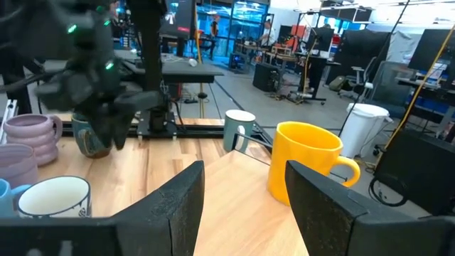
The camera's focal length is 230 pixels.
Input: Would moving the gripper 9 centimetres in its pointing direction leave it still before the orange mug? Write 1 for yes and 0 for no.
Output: 1
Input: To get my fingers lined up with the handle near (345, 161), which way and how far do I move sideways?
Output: Right 14.1 centimetres
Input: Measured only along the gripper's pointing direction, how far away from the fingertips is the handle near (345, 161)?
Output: 16.3 centimetres
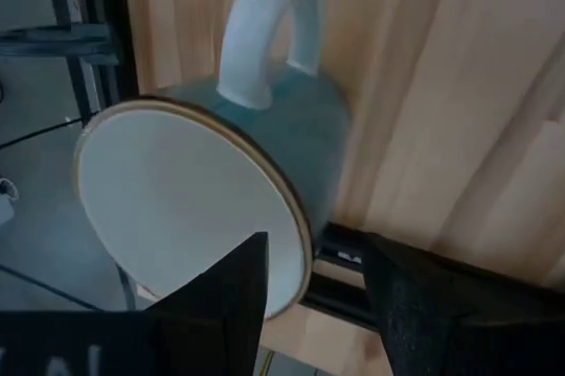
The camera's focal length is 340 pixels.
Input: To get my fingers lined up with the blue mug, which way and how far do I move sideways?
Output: Left 3.2 centimetres
